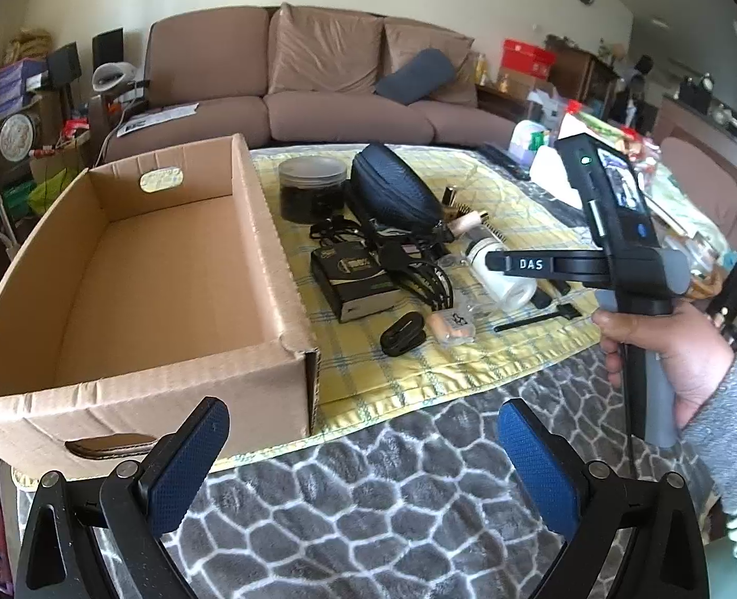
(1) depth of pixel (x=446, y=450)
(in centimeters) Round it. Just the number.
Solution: 20
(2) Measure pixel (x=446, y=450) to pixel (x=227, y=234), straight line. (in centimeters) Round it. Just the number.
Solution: 31
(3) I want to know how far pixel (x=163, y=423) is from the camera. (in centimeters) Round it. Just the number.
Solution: 13
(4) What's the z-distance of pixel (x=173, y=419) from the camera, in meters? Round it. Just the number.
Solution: 0.13
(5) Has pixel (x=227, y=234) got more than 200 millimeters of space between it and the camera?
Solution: Yes.
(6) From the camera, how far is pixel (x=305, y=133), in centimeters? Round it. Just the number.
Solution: 100
